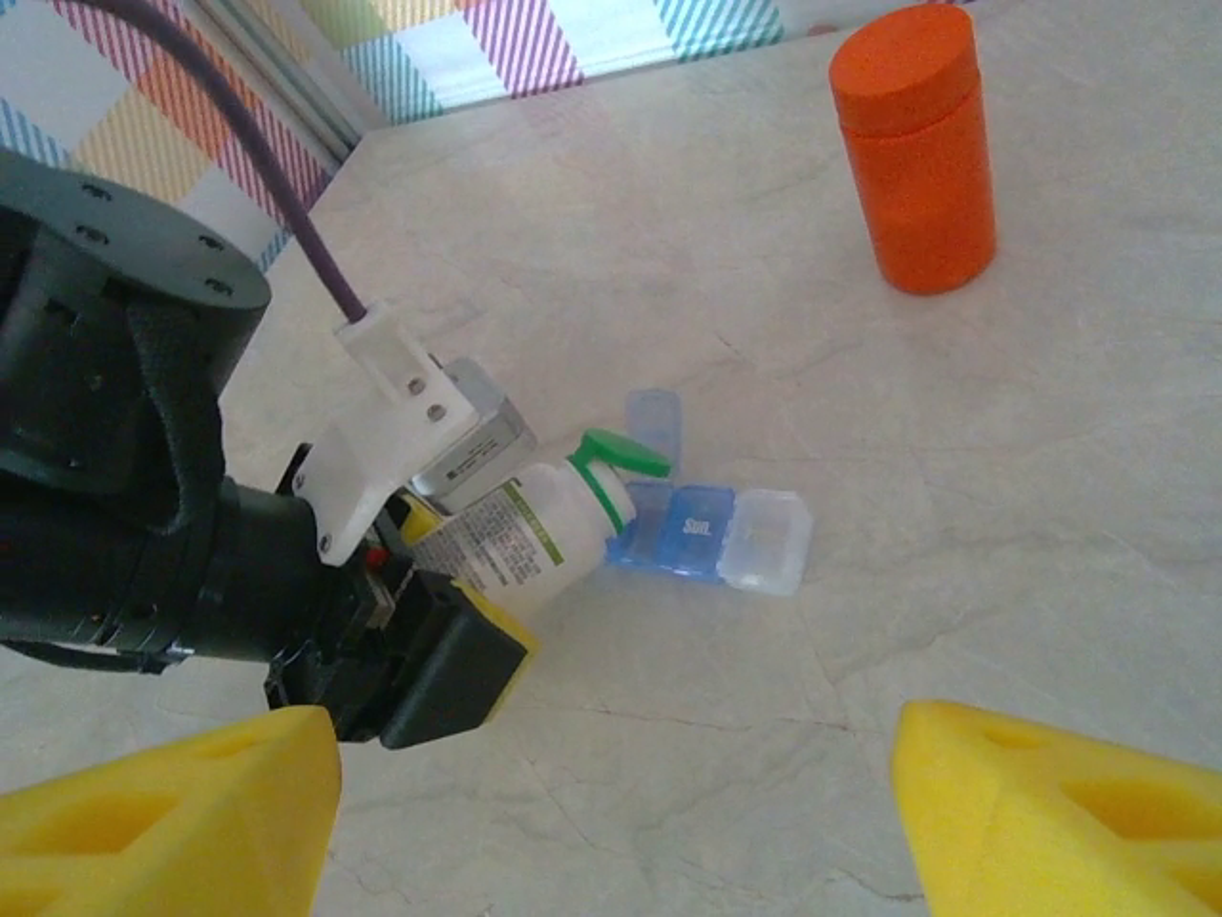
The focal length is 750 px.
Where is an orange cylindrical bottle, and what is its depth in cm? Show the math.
Pixel: (905, 75)
Edges: (850, 161), (986, 140)
Span in pixels = √((986 − 850)² + (161 − 140)²) = 138 px
Actual span ≈ 5.1 cm
Distance from the camera = focal length × actual span / span in pixels = 750 × 5.1 / 138 = 27.7 cm
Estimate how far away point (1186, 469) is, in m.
0.258
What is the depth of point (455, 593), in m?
0.257
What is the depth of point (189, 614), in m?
0.219
